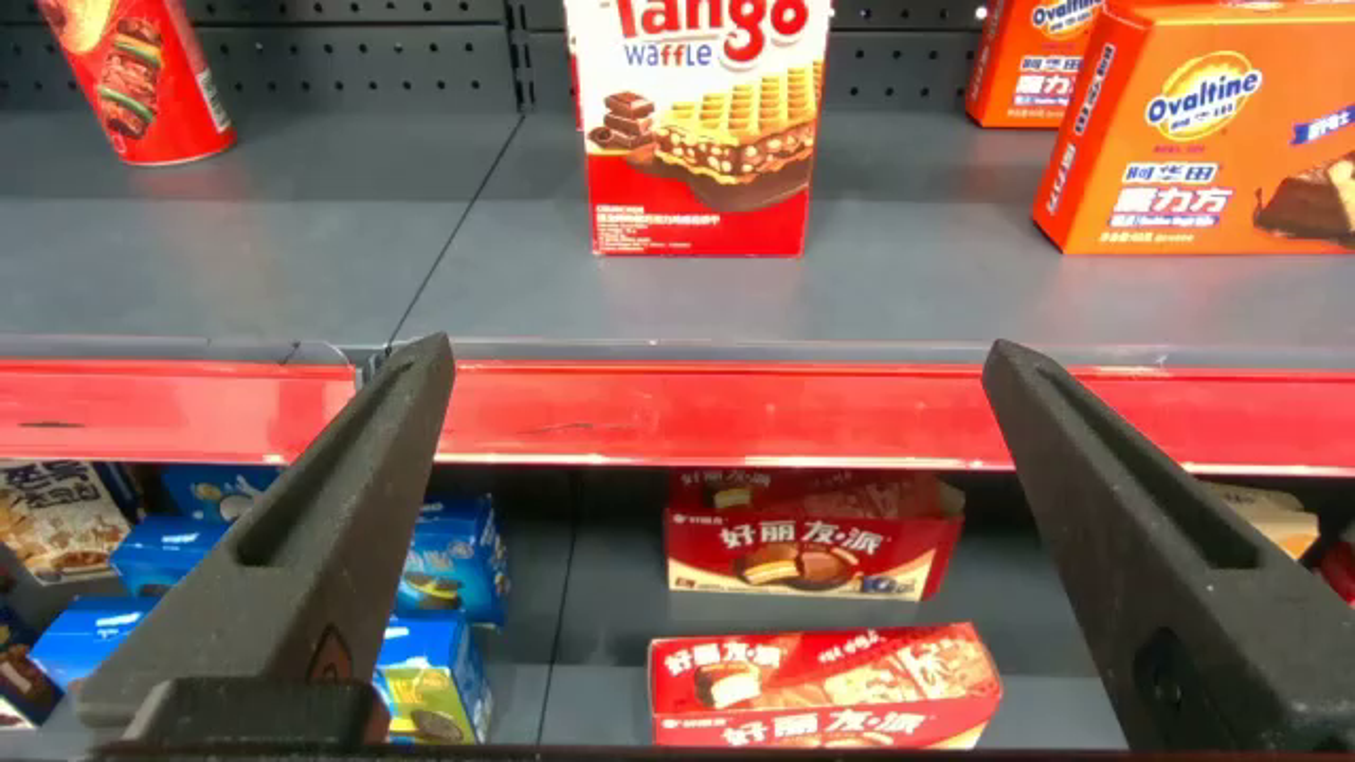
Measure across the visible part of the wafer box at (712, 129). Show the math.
Real span ≈ 9.8 cm
Endpoints: (581, 129), (816, 129)
Apparent span = 816 - 581 = 235 px
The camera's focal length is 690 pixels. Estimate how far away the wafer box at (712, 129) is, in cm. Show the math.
Distance = focal length * real span / apparent span = 690 * 9.8 / 235 = 28.8 cm
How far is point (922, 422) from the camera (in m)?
0.263
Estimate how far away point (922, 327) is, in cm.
27.2
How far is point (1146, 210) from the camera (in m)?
0.302
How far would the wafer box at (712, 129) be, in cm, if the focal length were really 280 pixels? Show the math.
Distance = focal length * real span / apparent span = 280 * 9.8 / 235 = 11.7 cm
